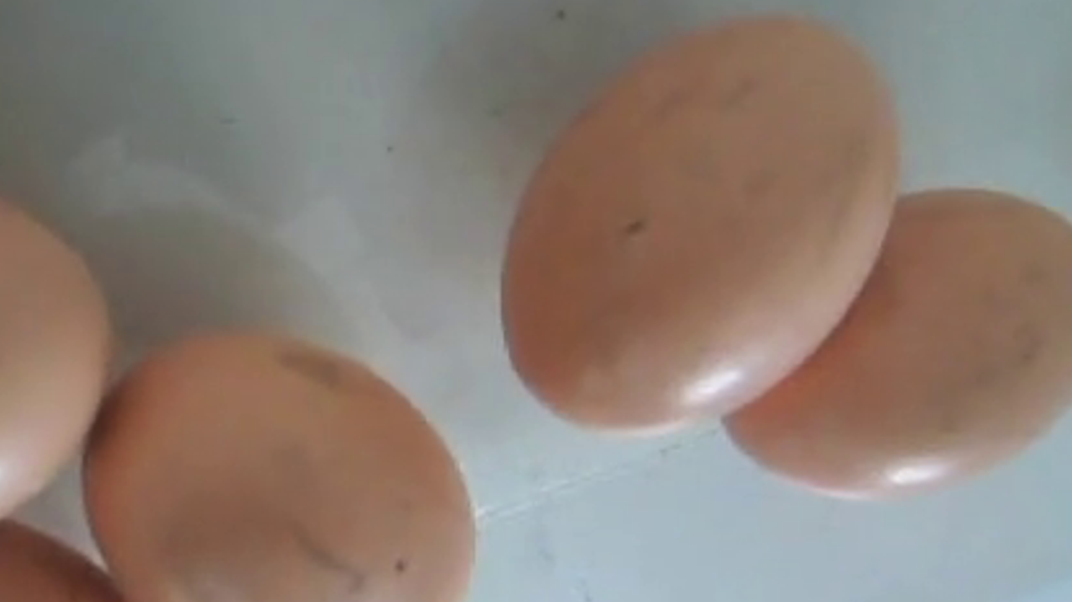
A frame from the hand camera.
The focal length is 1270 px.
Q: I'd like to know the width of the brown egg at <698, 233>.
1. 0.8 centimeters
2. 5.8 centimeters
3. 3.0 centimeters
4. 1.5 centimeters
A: 2. 5.8 centimeters
